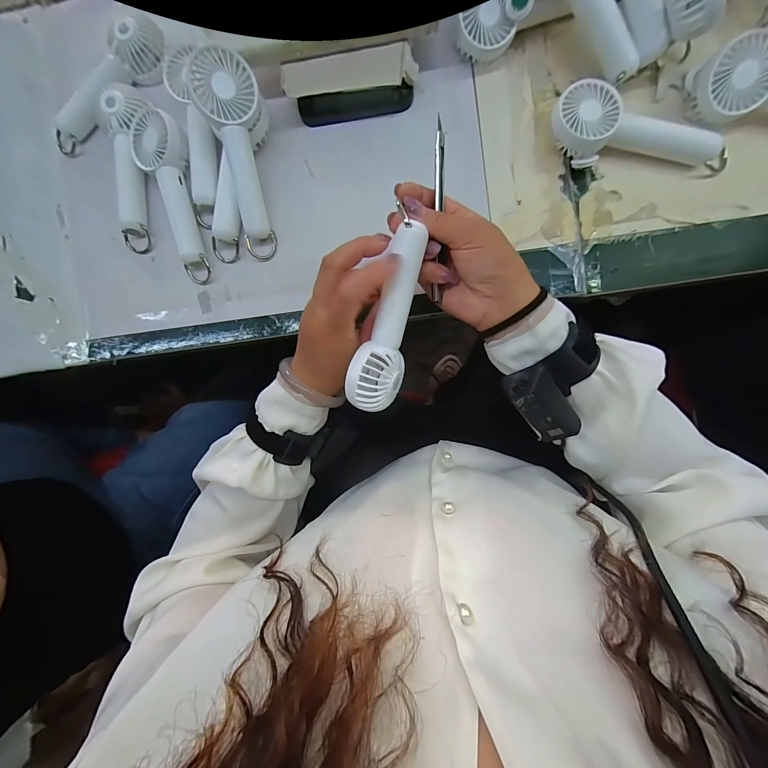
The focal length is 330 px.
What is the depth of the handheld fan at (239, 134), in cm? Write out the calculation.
Endpoints: (196, 48), (274, 256)
Physical span ≈ 21.5 cm
Apparent span = √((274 − 196)² + (256 − 48)²) = 222 px
Distance from the camera = focal length × physical span / apparent span = 330 × 21.5 / 222 = 32.0 cm
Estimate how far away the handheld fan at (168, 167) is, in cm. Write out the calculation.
Endpoints: (159, 108), (193, 281)
Physical span ≈ 18.1 cm
Apparent span = √((193 − 159)² + (281 − 108)²) = 176 px
Distance from the camera = focal length × physical span / apparent span = 330 × 18.1 / 176 = 33.9 cm
